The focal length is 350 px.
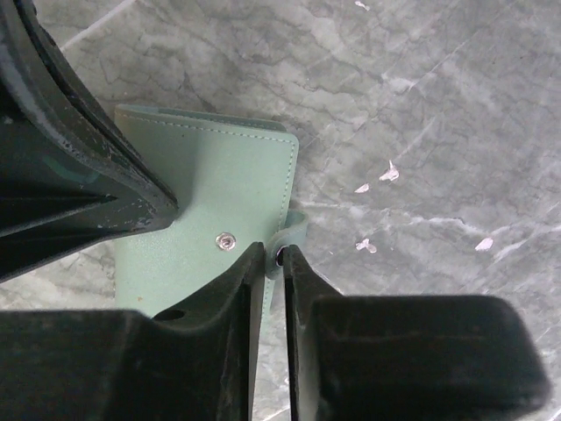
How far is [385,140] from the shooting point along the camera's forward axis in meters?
0.17

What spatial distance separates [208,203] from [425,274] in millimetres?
134

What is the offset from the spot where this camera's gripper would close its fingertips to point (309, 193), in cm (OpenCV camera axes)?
(1.5, -2.4, 2.6)

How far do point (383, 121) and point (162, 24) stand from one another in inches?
4.26

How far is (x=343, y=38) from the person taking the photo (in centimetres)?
15.4

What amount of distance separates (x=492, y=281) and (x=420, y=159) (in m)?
0.10

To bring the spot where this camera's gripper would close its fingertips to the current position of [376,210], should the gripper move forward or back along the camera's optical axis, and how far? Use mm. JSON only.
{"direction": "forward", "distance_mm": 35}

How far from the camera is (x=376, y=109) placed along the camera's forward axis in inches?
6.55

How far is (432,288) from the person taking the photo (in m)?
0.21

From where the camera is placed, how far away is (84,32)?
0.459 feet

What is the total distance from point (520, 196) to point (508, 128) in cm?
4.2

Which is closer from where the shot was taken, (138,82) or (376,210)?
(138,82)

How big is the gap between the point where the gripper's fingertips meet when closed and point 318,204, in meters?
0.04

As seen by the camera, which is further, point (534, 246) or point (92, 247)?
point (534, 246)

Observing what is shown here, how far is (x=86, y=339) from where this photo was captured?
0.03m

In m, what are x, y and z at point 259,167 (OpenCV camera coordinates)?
(-0.012, -0.018, 0.150)

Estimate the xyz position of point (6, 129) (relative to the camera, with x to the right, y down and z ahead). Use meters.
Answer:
(-0.058, -0.016, 0.070)

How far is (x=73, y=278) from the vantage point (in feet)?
0.57

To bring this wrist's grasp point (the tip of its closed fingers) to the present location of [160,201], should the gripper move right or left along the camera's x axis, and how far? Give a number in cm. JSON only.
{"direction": "left", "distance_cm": 4.3}

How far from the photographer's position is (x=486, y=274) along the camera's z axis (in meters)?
0.21

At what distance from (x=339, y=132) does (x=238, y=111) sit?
0.05 metres

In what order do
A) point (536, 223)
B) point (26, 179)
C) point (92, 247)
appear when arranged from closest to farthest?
point (26, 179) < point (92, 247) < point (536, 223)

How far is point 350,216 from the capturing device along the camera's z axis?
0.18m

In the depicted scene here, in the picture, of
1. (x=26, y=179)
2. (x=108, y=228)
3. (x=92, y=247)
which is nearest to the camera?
(x=26, y=179)

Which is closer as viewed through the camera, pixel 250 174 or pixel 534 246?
pixel 250 174

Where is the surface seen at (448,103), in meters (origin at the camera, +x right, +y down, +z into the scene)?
(0.080, -0.052, 0.170)

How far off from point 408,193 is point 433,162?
2.0 centimetres
